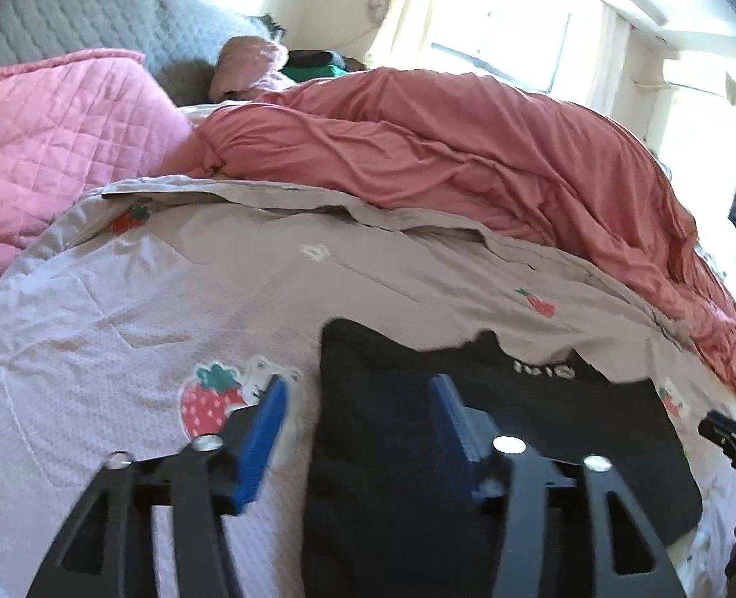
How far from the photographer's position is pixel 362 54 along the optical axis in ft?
6.272

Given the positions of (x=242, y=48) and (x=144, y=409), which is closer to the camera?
(x=144, y=409)

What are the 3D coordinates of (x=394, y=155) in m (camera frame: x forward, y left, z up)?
(0.498, -0.046, 0.241)

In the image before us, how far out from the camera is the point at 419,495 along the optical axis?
146mm

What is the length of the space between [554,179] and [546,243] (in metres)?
0.140

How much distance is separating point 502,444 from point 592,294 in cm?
55.6

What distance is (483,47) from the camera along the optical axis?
2391mm

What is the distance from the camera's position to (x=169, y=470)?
0.062 metres

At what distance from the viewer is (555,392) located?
0.267 meters

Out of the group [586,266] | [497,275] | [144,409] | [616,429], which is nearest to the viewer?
[144,409]

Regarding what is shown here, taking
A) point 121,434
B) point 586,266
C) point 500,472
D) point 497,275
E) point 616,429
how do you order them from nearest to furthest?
1. point 500,472
2. point 121,434
3. point 616,429
4. point 497,275
5. point 586,266

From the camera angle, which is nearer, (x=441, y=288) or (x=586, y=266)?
(x=441, y=288)

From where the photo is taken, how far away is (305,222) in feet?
1.380

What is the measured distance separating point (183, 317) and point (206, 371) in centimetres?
6.2

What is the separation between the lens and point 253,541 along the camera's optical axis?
12.5cm

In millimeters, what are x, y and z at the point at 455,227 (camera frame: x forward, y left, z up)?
(490, -141, 116)

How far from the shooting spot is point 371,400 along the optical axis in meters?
0.197

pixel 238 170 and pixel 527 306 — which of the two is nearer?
pixel 527 306

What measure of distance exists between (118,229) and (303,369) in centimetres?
30.9

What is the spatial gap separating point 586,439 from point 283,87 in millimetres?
1188

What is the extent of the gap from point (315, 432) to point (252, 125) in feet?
1.803

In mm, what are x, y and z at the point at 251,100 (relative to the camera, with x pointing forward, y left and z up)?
(811, 360, 629)

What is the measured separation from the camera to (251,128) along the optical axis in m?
0.503
